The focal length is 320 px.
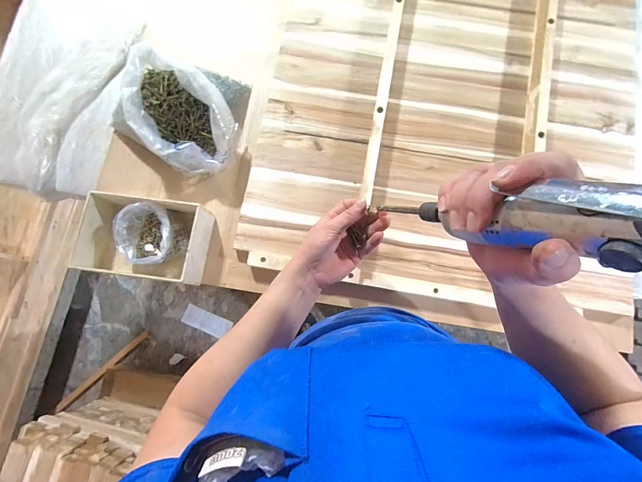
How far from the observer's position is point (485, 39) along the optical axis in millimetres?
648

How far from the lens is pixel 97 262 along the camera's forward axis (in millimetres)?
573

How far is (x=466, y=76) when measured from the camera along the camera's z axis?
63.8 centimetres

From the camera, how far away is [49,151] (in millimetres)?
699

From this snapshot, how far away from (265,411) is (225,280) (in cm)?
40.7

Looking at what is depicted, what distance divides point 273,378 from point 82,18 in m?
1.001

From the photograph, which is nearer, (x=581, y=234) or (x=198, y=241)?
(x=581, y=234)

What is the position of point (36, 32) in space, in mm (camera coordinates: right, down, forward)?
(-673, -491, 788)

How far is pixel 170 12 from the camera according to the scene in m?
0.695

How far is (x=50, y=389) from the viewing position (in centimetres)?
119.2

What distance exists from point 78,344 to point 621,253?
167.6 cm

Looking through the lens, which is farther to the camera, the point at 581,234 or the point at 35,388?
the point at 35,388

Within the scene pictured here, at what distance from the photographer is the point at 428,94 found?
0.628 metres

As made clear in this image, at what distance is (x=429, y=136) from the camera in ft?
2.006

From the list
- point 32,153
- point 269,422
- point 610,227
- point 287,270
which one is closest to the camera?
point 610,227

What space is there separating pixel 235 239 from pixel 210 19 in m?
0.477

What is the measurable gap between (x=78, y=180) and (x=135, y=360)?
2.837 ft

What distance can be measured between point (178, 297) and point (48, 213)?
547 mm

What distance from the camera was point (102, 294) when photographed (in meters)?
1.349

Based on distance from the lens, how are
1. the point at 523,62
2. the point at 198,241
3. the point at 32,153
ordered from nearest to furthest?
the point at 198,241, the point at 523,62, the point at 32,153

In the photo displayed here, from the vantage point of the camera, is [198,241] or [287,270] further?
[198,241]

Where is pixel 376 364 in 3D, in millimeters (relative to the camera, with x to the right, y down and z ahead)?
(44, 96, 241)

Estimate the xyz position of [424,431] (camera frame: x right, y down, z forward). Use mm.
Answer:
(64, 117, 189)
